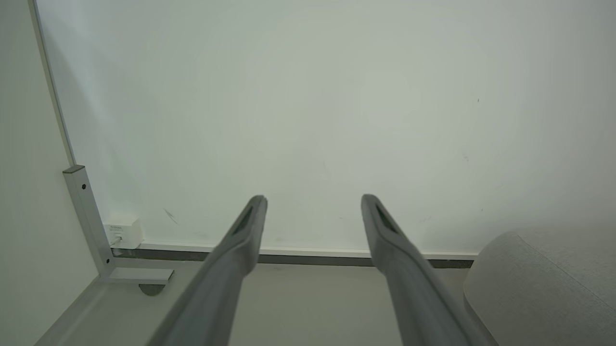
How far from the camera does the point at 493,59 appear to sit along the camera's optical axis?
591mm

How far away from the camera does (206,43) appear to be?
1.814 ft

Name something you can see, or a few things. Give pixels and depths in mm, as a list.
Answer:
- seat [544,289]: 429 mm

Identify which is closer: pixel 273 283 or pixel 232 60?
pixel 232 60

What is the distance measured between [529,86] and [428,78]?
30.0cm

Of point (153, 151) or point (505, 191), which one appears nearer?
point (153, 151)

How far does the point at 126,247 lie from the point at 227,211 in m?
0.343

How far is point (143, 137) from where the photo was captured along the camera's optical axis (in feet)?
2.087

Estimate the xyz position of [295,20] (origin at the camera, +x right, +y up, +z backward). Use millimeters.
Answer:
(-31, 383, -543)

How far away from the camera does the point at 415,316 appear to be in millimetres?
61

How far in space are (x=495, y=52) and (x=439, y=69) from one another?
153mm

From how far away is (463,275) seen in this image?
2.740ft

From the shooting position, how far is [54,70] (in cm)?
55.6

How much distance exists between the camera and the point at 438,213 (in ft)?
2.551

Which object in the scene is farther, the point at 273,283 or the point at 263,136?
the point at 273,283

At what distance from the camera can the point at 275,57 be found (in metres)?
0.572

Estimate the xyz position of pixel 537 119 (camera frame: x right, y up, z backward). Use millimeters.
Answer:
(676, 188, -659)

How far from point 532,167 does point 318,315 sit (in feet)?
2.671
